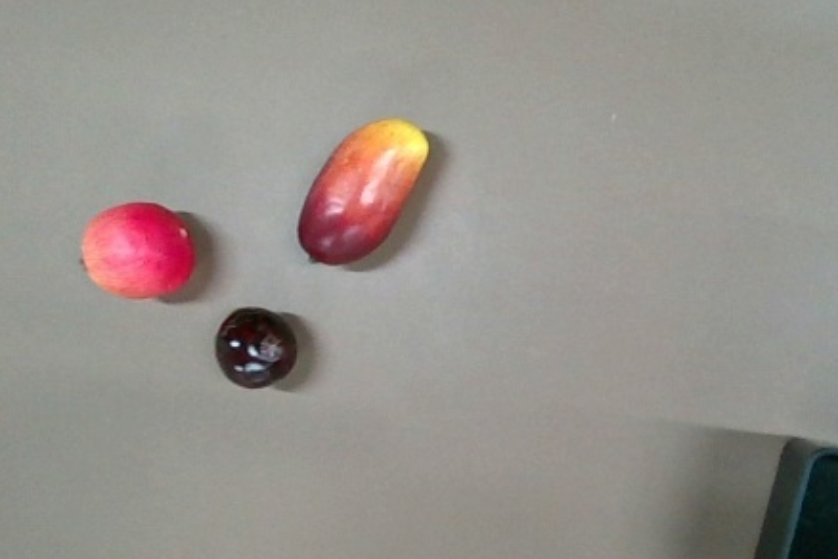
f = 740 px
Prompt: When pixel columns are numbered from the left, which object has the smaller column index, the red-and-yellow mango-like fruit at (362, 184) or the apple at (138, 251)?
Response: The apple

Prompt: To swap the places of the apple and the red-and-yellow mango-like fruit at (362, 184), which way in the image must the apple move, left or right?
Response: Right

